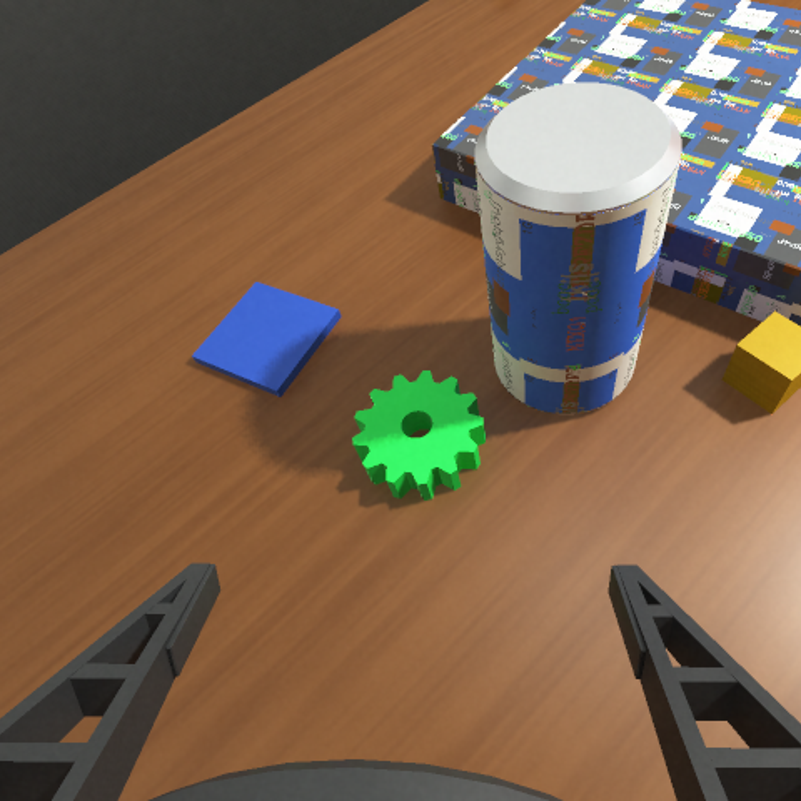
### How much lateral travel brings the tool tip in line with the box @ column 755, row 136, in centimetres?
right by 16.1 centimetres

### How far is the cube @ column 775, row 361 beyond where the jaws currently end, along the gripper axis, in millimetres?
128 millimetres

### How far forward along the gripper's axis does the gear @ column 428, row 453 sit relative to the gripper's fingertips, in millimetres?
116 millimetres

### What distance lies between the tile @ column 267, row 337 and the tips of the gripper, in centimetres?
21.4 centimetres

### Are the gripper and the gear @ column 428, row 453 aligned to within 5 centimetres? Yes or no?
yes

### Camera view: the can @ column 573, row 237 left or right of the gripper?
right

